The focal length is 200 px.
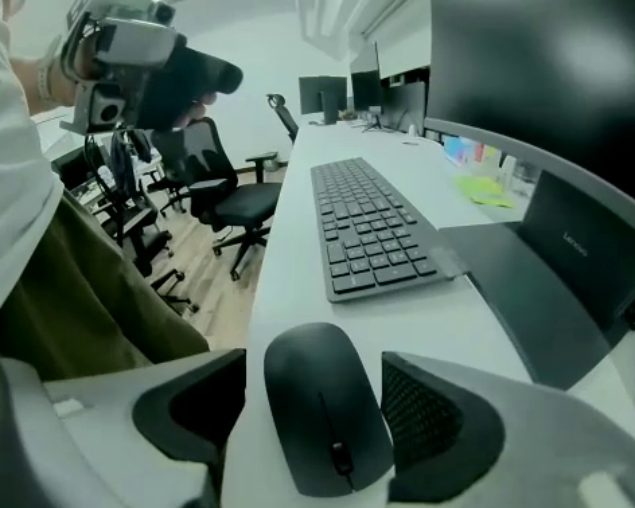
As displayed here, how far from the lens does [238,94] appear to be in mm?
2519

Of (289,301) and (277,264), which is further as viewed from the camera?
(277,264)

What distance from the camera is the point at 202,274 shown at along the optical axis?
1425 millimetres

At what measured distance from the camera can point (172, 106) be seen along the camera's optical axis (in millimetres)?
131

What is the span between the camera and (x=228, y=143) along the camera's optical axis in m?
2.972

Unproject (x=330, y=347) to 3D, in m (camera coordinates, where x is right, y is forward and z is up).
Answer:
(0.008, 0.126, -0.061)

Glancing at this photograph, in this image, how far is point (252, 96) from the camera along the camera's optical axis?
254.0 cm

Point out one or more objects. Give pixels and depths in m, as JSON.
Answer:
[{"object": "mouse", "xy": [323, 409], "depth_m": 0.097}]

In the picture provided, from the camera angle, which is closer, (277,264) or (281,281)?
(281,281)

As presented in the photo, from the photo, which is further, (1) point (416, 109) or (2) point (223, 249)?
(2) point (223, 249)

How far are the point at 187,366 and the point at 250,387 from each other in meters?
0.094

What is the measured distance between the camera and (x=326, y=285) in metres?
0.190

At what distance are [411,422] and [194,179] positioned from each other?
1.512 metres

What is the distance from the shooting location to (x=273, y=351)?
5.10 inches

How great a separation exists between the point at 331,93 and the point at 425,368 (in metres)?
2.075

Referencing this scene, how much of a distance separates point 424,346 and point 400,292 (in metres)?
0.057

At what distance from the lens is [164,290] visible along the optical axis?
1.323m

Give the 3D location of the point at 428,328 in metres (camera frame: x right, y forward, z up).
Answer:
(0.092, 0.152, -0.062)
